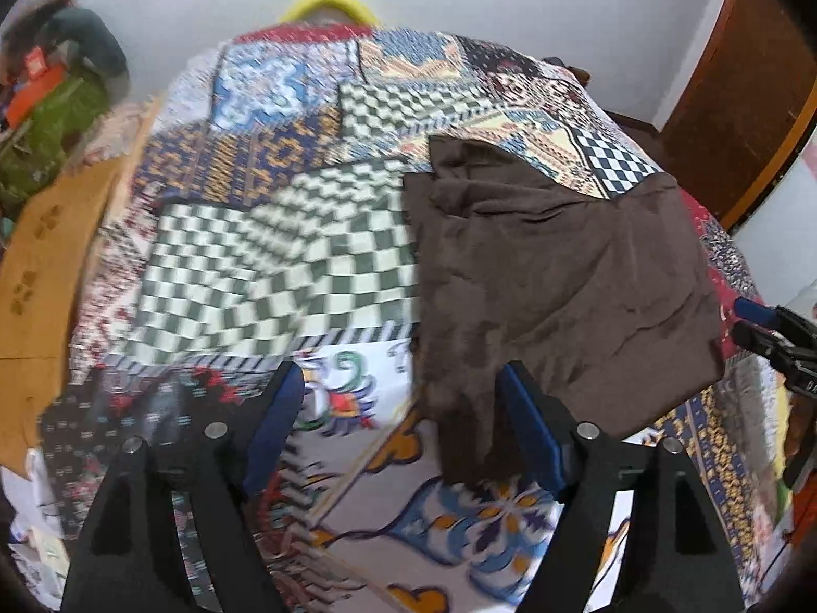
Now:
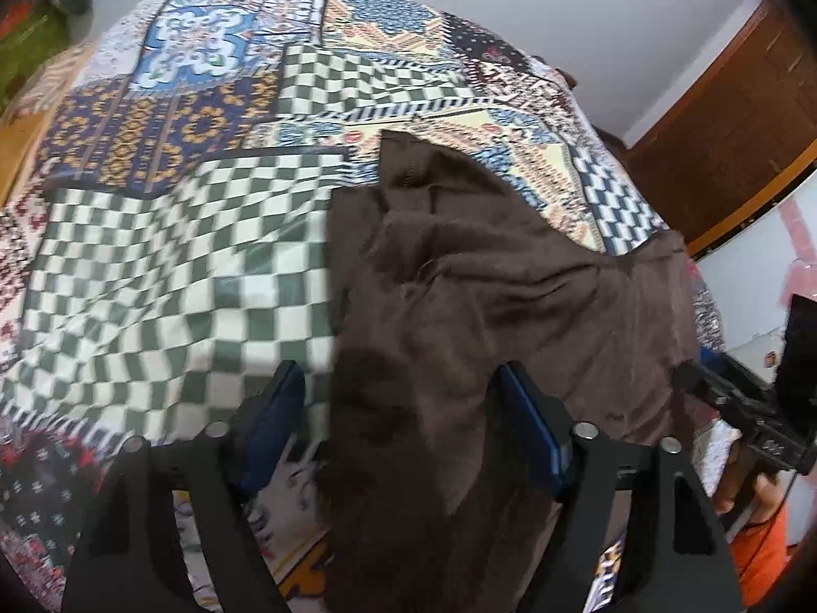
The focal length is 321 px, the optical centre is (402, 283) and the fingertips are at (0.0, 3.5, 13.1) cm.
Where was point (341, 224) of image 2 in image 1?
[411, 198]
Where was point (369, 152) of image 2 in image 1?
[422, 157]
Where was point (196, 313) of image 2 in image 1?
[316, 260]
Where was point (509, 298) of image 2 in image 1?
[522, 220]
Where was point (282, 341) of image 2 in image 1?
[380, 271]
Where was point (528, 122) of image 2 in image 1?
[537, 117]
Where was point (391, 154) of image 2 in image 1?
[436, 148]
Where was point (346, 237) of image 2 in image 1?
[415, 204]
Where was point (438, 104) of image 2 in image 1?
[466, 115]
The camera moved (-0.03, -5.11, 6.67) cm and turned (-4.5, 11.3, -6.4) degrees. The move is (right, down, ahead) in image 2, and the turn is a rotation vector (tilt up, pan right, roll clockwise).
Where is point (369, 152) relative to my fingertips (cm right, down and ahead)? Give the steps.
In image 1: (422, 157)
Lens distortion: too large to triangulate
Estimated depth ≈ 21.0 cm
Right of the camera ≈ -2.3 cm
Down from the camera ≈ -9.1 cm
From the fingertips = (right, down, depth) - fingertips = (-2.3, -9.1, 21.0) - (0.0, 3.5, 13.1) = (-2.3, -12.6, 7.9) cm
Would closing now pinch that exact spot? no
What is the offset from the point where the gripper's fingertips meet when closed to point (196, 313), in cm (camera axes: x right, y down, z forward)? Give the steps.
In image 1: (316, 260)
Lens distortion: too large to triangulate
Estimated depth ≈ 12.1 cm
Right of the camera ≈ -9.2 cm
Down from the camera ≈ 1.4 cm
From the fingertips = (right, down, depth) - fingertips = (-9.2, 1.4, 12.1) - (0.0, 3.5, 13.1) = (-9.2, -2.1, -1.0) cm
Would closing now pinch that exact spot? no
